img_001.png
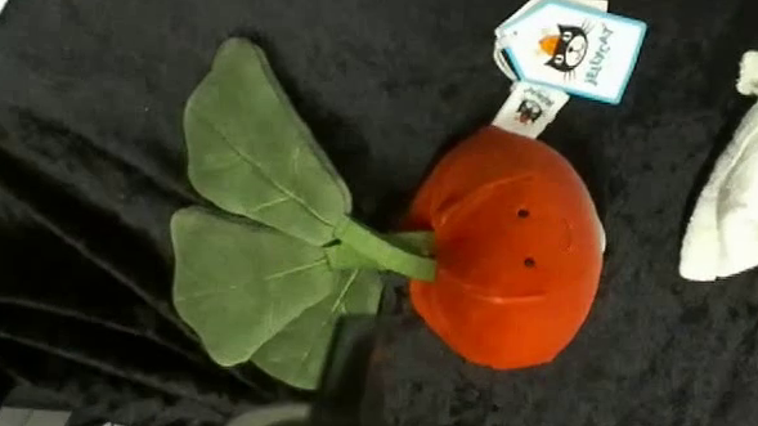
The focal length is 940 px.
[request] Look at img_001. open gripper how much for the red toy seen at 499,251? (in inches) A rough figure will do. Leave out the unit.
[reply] 3
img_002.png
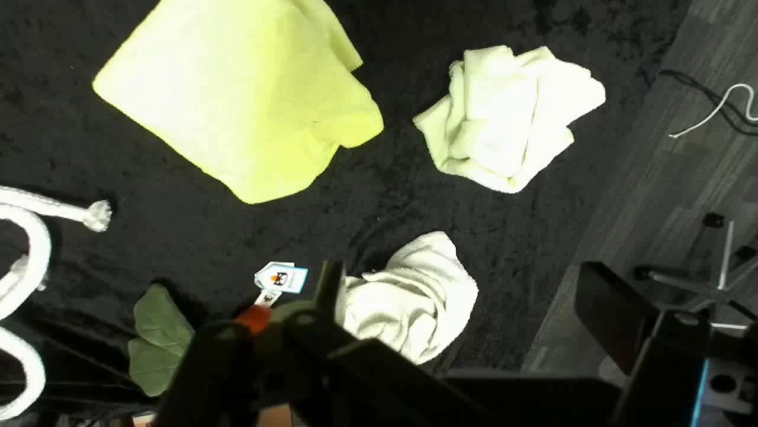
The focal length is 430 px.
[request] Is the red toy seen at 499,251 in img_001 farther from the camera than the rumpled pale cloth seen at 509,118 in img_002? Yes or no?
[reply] no
